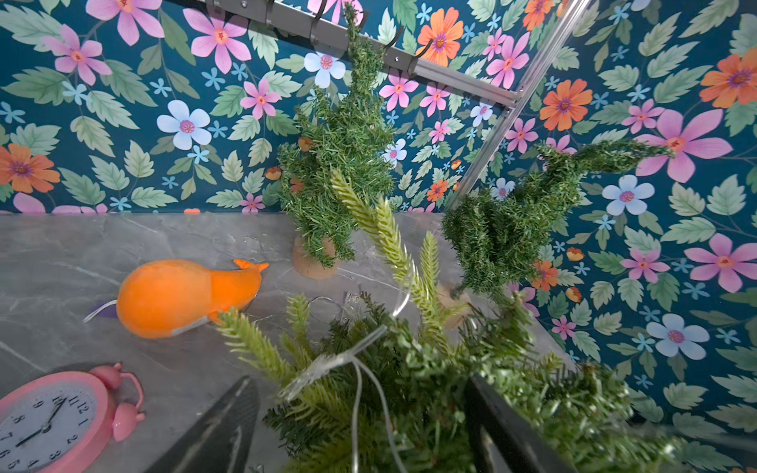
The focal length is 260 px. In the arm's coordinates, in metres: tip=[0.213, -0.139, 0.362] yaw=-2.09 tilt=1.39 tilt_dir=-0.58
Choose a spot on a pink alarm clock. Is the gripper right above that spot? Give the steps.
Pink alarm clock: pixel (61, 418)
Where the gripper would land: below the picture
Offset right in the picture ~ -0.246 m
Offset up in the picture ~ 0.072 m
Picture right, in the arm's axes = (cos(yaw), sin(yaw)) = (cos(-2.09), sin(-2.09)) = (-0.496, -0.868)
Picture up, in the arm's axes = (-sin(yaw), cos(yaw)) = (0.868, -0.496)
Move = offset right * picture right + offset up * picture up = -0.246 * (-0.496, -0.868) + 0.072 * (0.868, -0.496) = (0.185, 0.178) m
Target = tip + move = (0.213, -0.139) + (0.185, 0.178) = (0.398, 0.039) m
Length of the move = sqrt(0.185**2 + 0.178**2) = 0.257 m
Lined up (within 0.02 m)? 0.257 >= 0.02, so no
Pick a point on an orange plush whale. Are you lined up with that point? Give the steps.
Orange plush whale: pixel (174, 294)
Where the gripper would land: below the picture
Offset right in the picture ~ -0.193 m
Offset up in the picture ~ 0.203 m
Picture right, in the arm's axes = (cos(yaw), sin(yaw)) = (cos(-2.09), sin(-2.09)) = (-0.496, -0.868)
Picture up, in the arm's axes = (-sin(yaw), cos(yaw)) = (0.868, -0.496)
Move = offset right * picture right + offset up * picture up = -0.193 * (-0.496, -0.868) + 0.203 * (0.868, -0.496) = (0.272, 0.067) m
Target = tip + move = (0.213, -0.139) + (0.272, 0.067) = (0.485, -0.072) m
Length of the move = sqrt(0.272**2 + 0.067**2) = 0.280 m
Lined up (within 0.02 m)? 0.280 >= 0.02, so no
